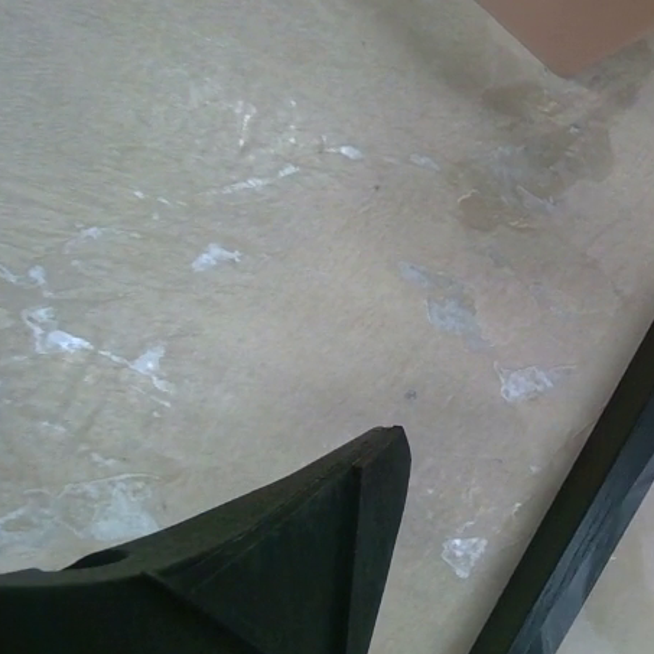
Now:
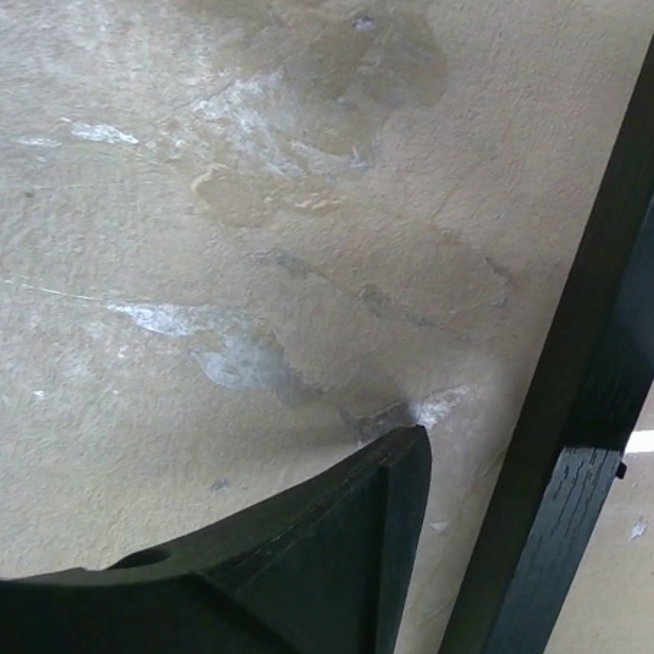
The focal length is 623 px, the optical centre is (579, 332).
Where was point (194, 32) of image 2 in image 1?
[486, 118]
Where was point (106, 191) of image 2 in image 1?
[414, 193]
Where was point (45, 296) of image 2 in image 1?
[361, 246]
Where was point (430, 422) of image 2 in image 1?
[549, 386]
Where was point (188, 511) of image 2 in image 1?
[386, 408]
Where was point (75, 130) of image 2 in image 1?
[412, 158]
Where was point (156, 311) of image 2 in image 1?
[414, 269]
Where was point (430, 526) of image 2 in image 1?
[530, 467]
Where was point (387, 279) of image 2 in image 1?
[548, 281]
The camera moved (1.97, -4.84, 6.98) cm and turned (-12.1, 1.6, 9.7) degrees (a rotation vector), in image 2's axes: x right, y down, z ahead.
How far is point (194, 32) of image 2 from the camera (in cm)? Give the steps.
Match in image 1: (486, 118)
Lens distortion: small
Without the rotation = (486, 118) rotated by (12.1, -1.6, -9.7) degrees = (407, -21)
Shift in x = 407 - 194 = 213 px
Pixels from centre = 407 - 579 = -172 px
Depth = (focal length * move right - pixels from centre * move ahead) / shift = (623 * 1.97 - (-172) * 6.98) / 213 = (1227.31 - (-1200.56)) / 213 = 2427.87 / 213 = 11.4 cm
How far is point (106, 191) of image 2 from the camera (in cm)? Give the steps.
Match in image 1: (414, 193)
Lens distortion: too large to triangulate
Depth ≈ 11.4 cm
